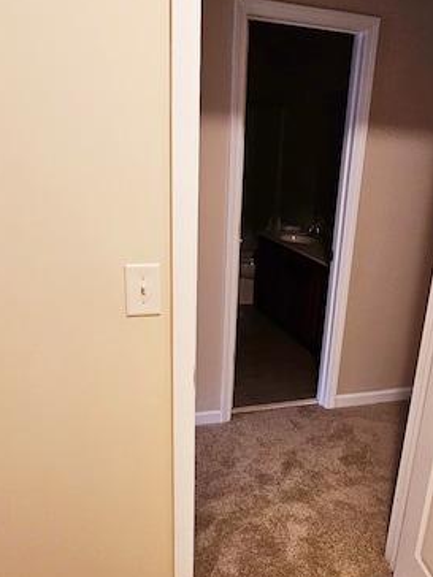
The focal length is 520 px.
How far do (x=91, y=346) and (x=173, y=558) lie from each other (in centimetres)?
72

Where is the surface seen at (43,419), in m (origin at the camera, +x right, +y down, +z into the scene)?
(-0.42, 0.34, 1.32)

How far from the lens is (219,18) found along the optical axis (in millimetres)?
2506

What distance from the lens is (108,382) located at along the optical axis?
1341 mm

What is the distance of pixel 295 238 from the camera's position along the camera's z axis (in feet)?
14.8

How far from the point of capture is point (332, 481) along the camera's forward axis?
2369 mm

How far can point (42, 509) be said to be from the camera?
1.37m

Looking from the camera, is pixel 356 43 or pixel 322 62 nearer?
pixel 356 43

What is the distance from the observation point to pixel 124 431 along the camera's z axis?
1.38 m

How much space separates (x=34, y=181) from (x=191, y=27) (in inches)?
18.5

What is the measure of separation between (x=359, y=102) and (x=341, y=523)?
6.80ft

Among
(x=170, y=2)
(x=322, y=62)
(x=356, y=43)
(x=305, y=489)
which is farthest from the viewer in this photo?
(x=322, y=62)

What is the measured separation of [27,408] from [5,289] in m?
0.30

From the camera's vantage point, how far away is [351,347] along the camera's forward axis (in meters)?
3.08

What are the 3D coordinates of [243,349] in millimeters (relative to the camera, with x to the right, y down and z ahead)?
(232, 513, 4030)

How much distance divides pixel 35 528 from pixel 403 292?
7.98 ft

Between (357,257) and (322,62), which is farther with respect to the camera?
(322,62)

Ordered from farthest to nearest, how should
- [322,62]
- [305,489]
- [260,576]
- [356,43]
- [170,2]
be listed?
[322,62], [356,43], [305,489], [260,576], [170,2]

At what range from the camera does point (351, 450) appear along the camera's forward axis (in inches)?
103

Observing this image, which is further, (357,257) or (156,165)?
(357,257)

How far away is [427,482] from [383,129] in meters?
1.95

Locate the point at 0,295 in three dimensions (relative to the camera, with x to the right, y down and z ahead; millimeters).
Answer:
(-474, 32, 1236)

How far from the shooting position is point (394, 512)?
5.79 feet
